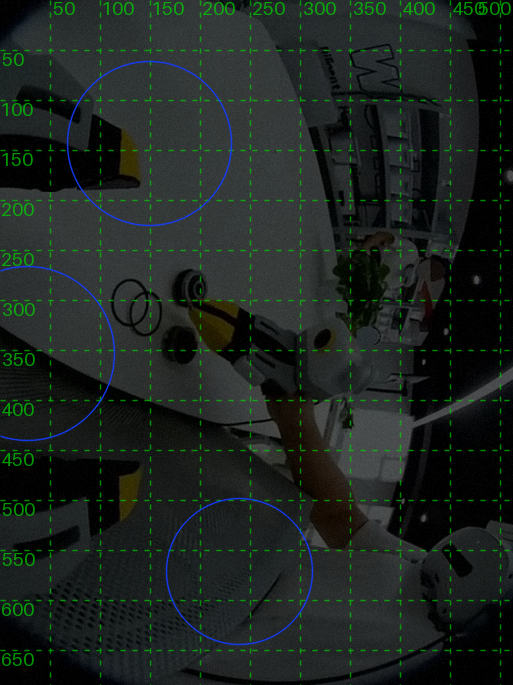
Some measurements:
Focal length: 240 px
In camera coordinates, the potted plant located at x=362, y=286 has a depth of 89 centimeters.
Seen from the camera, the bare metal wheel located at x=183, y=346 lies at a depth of 26 centimeters.
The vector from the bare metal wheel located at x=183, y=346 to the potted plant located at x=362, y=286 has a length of 84 centimeters.
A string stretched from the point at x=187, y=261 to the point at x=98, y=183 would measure 21 centimeters.
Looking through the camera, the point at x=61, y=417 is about 14 centimeters away.
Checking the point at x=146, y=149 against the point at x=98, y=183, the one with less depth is the point at x=98, y=183.
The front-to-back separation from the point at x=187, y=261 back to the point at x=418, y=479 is 339 centimeters.
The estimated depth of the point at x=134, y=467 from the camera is 10 centimeters.
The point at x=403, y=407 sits 481 centimeters from the camera.
